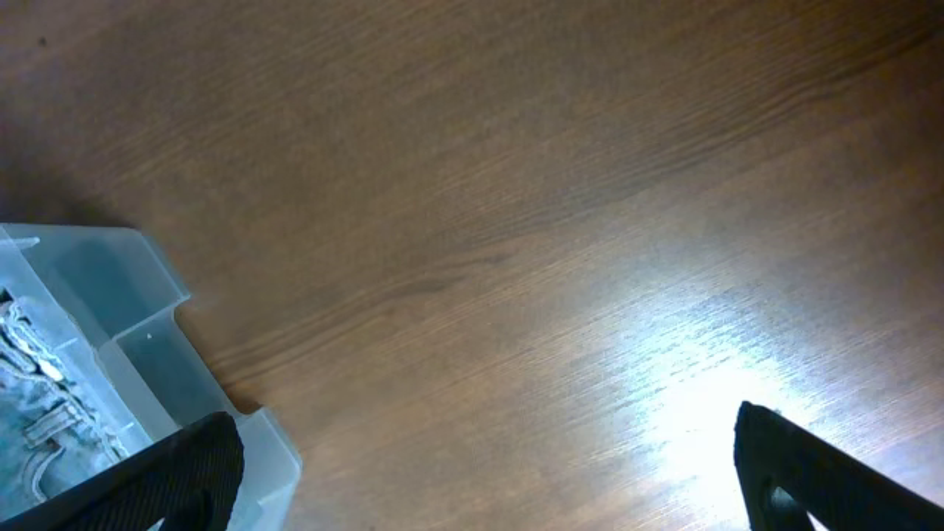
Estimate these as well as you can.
Q1. What lateral and vertical jog brings the TCP onto the line toward the jeans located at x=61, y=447? [centimetres]
A1. left by 24 cm / down by 14 cm

Q2. Would the hand remain short of the jeans following a 6 cm forward move along its axis?
A2. yes

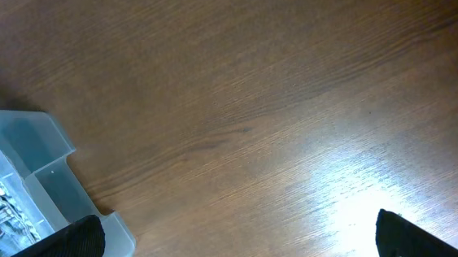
Q3. What lateral and vertical jog brings the TCP onto the line toward the jeans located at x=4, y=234? [centimetres]
A3. left by 24 cm / down by 14 cm

Q4. Would the hand remain short of the jeans following a 9.8 cm forward move along its axis?
A4. yes

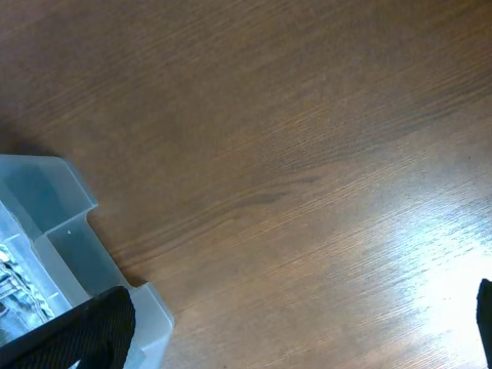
Q5. What lateral and vertical jog brings the TCP onto the line toward the jeans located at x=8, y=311? [centimetres]
A5. left by 24 cm / down by 14 cm

Q6. Would the hand remain short of the jeans following a 6 cm forward move along its axis?
A6. yes

